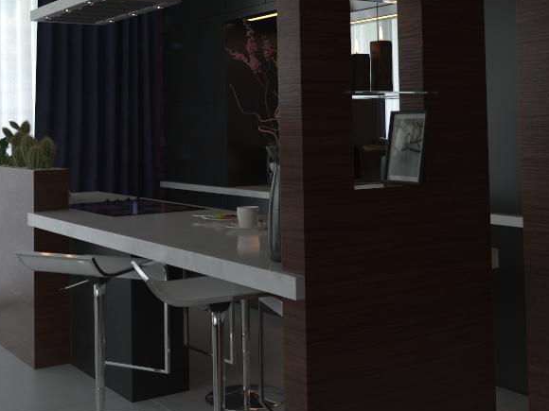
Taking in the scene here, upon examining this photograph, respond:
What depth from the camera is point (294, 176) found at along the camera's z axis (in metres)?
2.28

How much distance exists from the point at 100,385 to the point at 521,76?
2.05m

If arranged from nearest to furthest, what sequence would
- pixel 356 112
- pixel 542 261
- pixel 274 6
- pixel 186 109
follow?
pixel 542 261, pixel 274 6, pixel 356 112, pixel 186 109

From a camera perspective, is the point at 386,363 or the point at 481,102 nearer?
the point at 386,363

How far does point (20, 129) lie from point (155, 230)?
1633 millimetres

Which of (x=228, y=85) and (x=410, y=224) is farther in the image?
(x=228, y=85)

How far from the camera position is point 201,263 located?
2.68 m

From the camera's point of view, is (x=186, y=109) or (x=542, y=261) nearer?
(x=542, y=261)

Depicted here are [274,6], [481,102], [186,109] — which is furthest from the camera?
[186,109]

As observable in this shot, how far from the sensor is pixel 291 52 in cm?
225

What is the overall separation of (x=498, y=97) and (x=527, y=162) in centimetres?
40

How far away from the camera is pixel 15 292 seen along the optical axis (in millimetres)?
4423

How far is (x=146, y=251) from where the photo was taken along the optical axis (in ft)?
9.89

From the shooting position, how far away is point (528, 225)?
11.0ft

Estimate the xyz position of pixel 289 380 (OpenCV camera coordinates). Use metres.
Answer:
(0.04, 0.47, 2.37)

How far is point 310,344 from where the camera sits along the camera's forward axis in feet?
7.54

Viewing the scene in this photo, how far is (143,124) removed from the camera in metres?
6.30

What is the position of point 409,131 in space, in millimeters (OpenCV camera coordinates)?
(407, -222, 2519)

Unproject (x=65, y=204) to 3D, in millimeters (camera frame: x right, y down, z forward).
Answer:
(-1043, -8, 4221)

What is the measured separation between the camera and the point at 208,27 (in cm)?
564

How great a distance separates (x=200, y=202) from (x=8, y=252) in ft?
5.46

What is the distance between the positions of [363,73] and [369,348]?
77 cm

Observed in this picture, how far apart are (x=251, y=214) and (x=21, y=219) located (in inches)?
62.5
